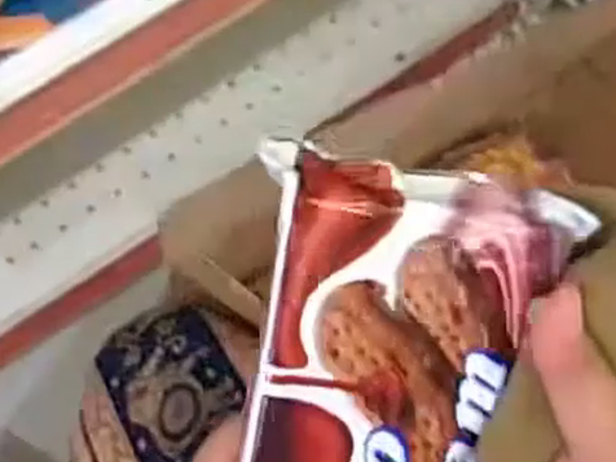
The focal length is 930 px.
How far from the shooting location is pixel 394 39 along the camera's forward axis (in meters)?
0.770

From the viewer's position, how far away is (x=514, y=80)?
84.7cm

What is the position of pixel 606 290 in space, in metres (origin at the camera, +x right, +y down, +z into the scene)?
(0.095, 0.019, 0.304)

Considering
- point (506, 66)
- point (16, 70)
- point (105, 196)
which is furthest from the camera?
point (506, 66)

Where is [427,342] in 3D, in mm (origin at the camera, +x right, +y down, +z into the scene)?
(40, 37, 310)

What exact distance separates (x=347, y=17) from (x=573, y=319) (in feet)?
1.665

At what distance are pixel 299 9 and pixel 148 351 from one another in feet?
1.120

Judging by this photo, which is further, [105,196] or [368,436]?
[105,196]

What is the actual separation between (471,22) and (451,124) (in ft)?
0.424

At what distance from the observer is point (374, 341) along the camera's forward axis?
1.007 ft

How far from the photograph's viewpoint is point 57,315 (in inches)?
26.81

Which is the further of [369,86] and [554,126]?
[554,126]

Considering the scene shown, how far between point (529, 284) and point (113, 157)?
0.454 meters

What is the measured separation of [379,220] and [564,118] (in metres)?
0.580

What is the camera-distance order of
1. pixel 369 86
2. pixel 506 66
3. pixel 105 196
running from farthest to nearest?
pixel 506 66 → pixel 369 86 → pixel 105 196

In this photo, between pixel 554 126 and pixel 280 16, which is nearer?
pixel 280 16

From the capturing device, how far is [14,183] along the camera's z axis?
27.85 inches

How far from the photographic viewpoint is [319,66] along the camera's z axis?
76.0 cm

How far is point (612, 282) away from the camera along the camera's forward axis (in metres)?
0.303

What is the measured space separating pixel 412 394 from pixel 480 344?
0.029m

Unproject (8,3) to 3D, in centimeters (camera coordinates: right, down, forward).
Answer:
(-14.1, -10.6, 44.2)

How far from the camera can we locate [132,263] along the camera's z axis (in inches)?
27.34

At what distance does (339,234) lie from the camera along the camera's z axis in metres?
0.305
